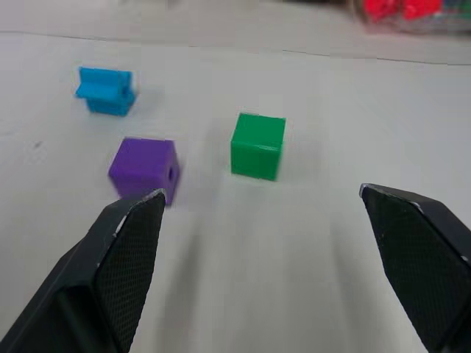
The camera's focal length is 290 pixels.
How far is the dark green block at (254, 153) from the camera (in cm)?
18.2
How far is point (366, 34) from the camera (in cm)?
31.9
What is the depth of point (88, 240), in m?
0.065
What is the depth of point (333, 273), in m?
0.148
